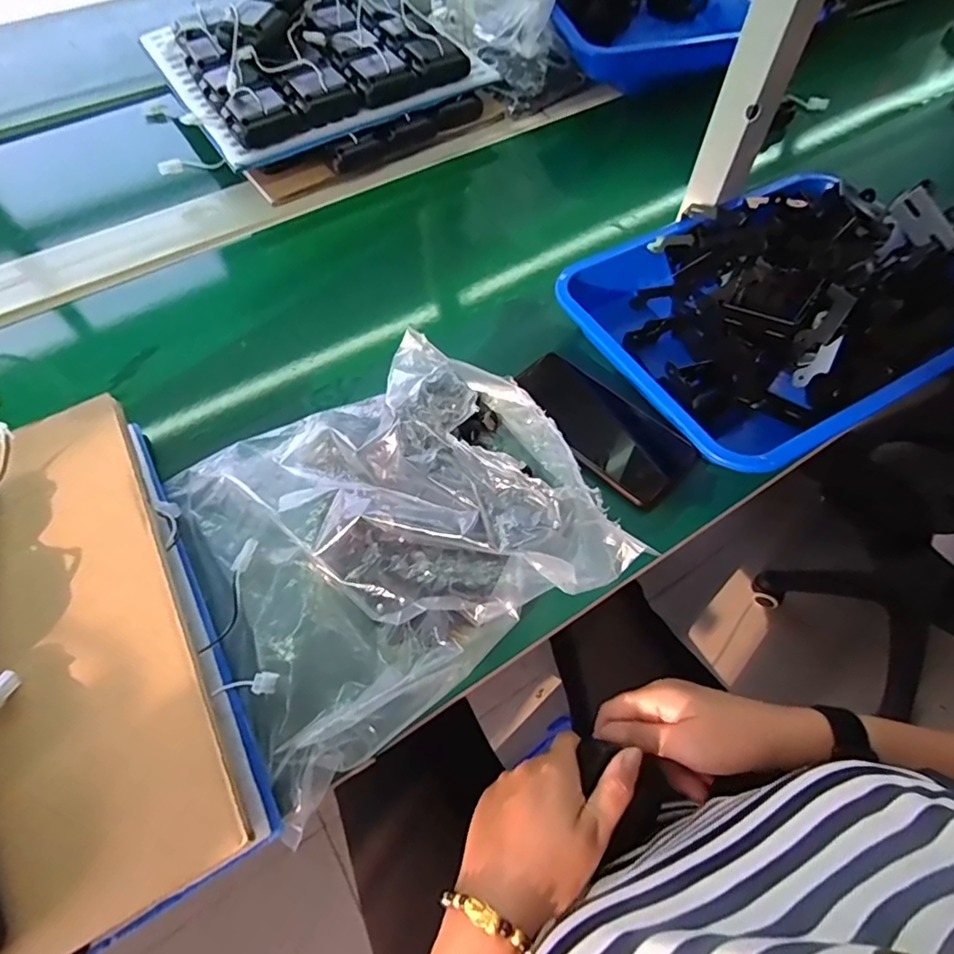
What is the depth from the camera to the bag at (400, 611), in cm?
40.2
